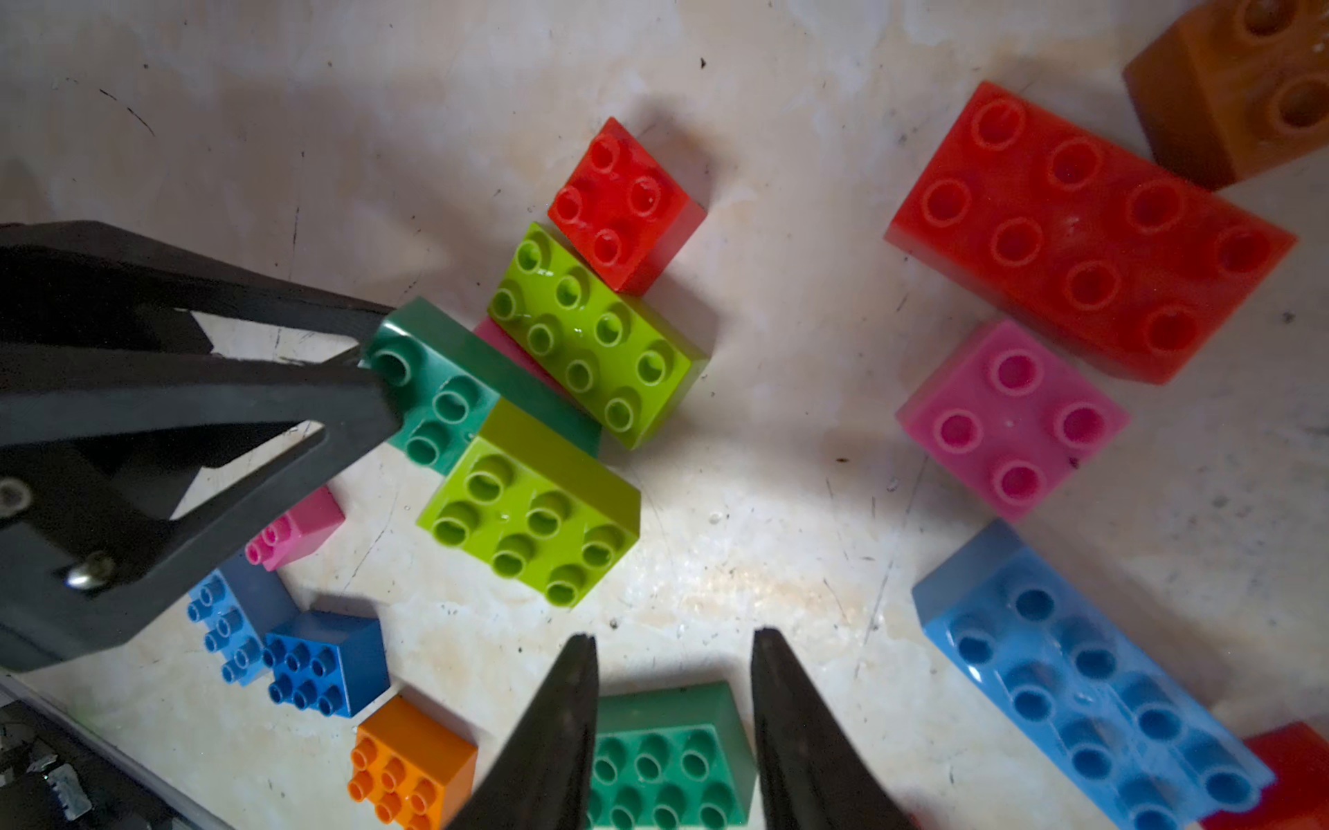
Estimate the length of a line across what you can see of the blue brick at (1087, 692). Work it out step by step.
Actual size ≈ 3.1 cm
Endpoints: (1038, 745), (1133, 644)
Apparent size = √((1133 − 1038)² + (745 − 644)²) = 139 px
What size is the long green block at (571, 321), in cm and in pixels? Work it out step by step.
Actual size ≈ 6.5 cm
Endpoints: (508, 269), (674, 407)
Apparent size = √((674 − 508)² + (407 − 269)²) = 216 px
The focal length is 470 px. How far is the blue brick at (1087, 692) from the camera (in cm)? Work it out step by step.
Depth = focal length × actual size ÷ apparent size = 470 × 3.1 ÷ 139 = 10.5 cm
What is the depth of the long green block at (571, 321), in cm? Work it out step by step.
Depth = focal length × actual size ÷ apparent size = 470 × 6.5 ÷ 216 = 14.1 cm
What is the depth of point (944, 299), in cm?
12.4
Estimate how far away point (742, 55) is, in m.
0.13
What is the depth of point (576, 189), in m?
0.13
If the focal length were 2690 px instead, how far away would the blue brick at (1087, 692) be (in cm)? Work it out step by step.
Depth = focal length × actual size ÷ apparent size = 2690 × 3.1 ÷ 139 = 60.0 cm
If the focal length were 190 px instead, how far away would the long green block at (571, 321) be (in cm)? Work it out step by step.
Depth = focal length × actual size ÷ apparent size = 190 × 6.5 ÷ 216 = 5.7 cm
